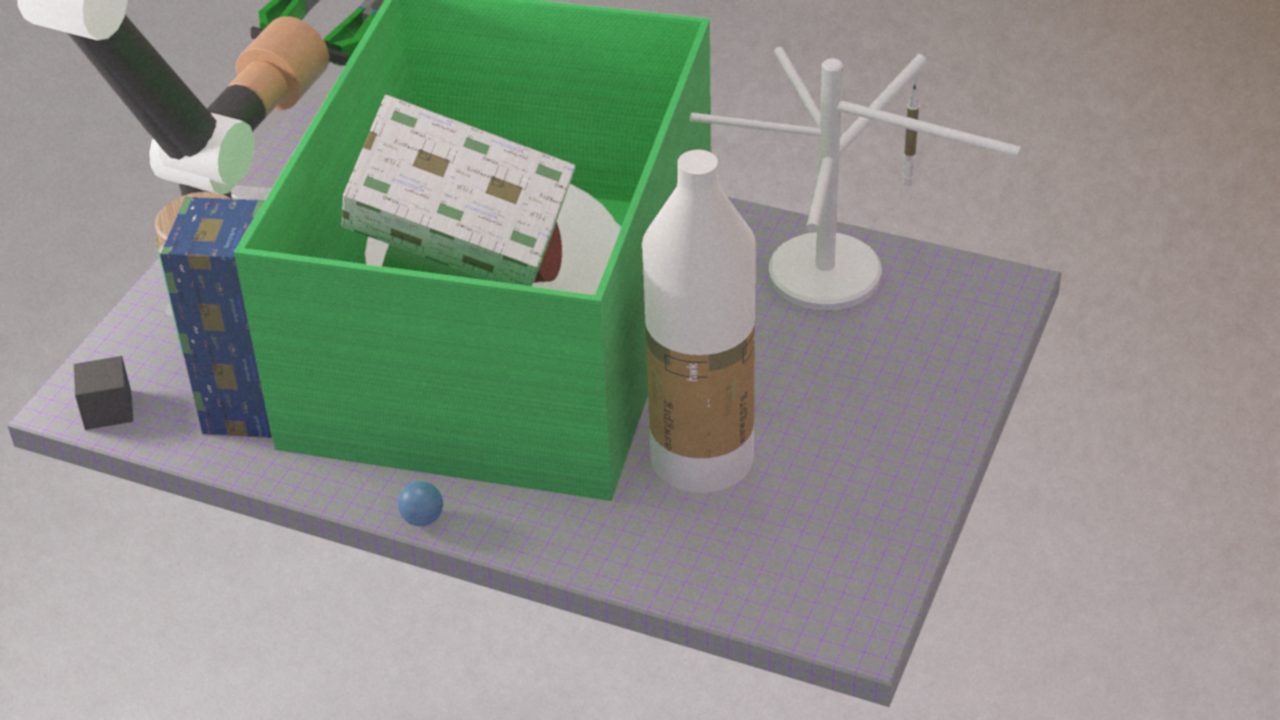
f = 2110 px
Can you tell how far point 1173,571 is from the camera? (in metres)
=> around 2.54 m
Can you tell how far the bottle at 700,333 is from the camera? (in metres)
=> around 1.65 m
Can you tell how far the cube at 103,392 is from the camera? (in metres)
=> around 1.82 m
